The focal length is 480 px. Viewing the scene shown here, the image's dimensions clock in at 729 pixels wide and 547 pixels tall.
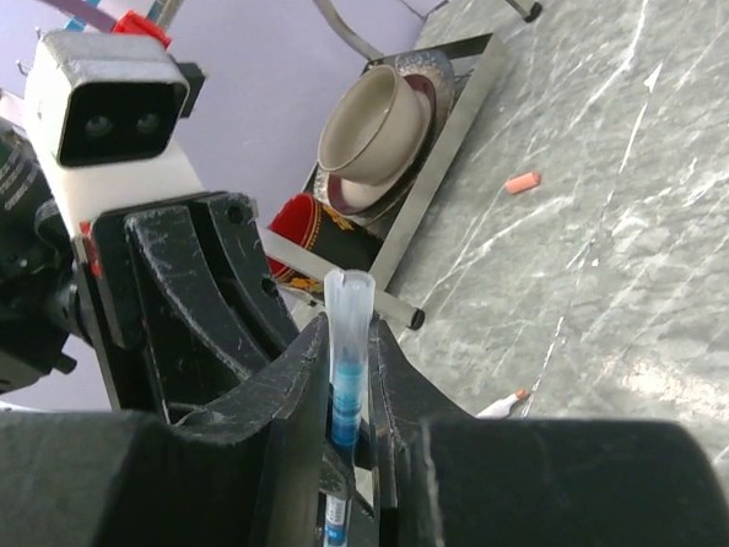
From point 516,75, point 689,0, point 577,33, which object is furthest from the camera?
point 516,75

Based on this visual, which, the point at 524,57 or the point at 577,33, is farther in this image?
the point at 524,57

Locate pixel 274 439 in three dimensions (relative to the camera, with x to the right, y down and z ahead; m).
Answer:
(-0.012, 0.022, 0.064)

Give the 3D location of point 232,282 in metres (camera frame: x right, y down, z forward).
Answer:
(-0.051, 0.004, 0.187)

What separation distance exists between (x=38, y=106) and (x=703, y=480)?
7.71 inches

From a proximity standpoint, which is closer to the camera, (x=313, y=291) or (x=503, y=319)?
(x=503, y=319)

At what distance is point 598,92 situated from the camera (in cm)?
42.3

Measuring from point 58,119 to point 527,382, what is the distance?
325mm

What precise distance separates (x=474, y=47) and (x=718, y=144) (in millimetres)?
331

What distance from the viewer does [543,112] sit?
47.5cm

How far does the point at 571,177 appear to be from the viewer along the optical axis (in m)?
0.406

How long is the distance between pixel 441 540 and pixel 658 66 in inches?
18.01

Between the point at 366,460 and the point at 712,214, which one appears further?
the point at 712,214

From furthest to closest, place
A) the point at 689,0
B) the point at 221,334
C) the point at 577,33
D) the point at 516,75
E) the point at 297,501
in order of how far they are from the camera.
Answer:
the point at 516,75
the point at 577,33
the point at 689,0
the point at 221,334
the point at 297,501

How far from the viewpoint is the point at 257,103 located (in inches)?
30.30

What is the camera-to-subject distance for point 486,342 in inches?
15.99

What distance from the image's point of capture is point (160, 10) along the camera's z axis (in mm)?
598

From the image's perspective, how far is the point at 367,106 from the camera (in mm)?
633

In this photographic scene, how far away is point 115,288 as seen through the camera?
171mm

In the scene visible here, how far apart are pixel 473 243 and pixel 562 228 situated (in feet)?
0.333

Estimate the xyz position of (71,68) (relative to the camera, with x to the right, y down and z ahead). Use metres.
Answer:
(-0.089, -0.062, 0.145)

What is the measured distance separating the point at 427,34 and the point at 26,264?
769mm

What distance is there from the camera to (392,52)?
86.2 centimetres
